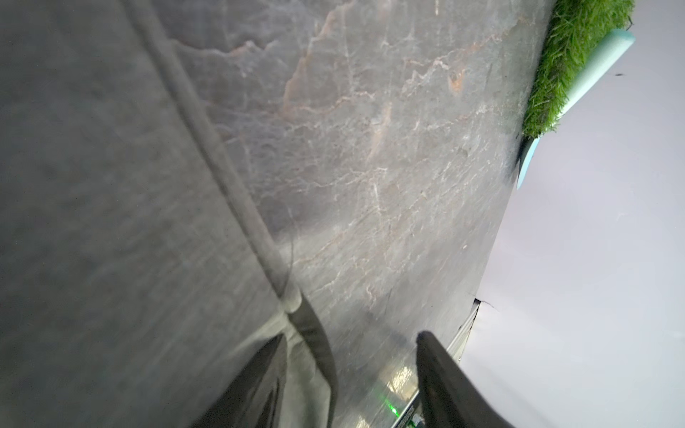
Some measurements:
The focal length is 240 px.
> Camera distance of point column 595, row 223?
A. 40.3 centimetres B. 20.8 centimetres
A
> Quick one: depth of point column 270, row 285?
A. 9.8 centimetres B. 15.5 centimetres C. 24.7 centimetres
A
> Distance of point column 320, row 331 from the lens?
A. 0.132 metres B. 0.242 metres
A
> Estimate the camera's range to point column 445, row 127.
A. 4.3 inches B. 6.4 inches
B
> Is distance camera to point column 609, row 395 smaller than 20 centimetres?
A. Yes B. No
B
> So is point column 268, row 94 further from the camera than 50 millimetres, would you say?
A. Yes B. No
A
